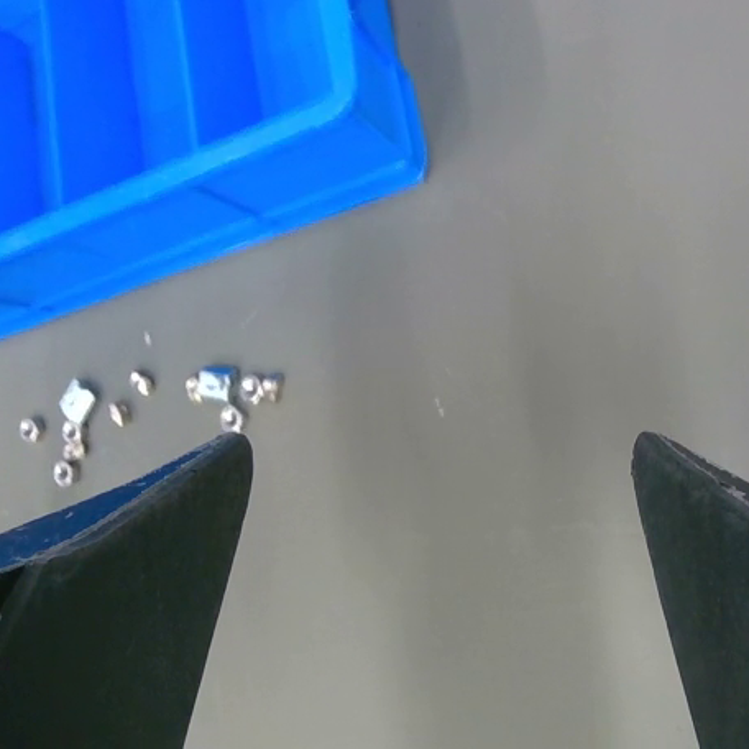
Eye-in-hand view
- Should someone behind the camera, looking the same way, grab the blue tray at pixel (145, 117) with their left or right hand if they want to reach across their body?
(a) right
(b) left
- a
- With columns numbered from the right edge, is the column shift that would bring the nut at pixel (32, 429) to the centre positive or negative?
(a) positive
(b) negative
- b
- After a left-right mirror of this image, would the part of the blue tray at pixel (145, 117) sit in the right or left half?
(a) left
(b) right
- b
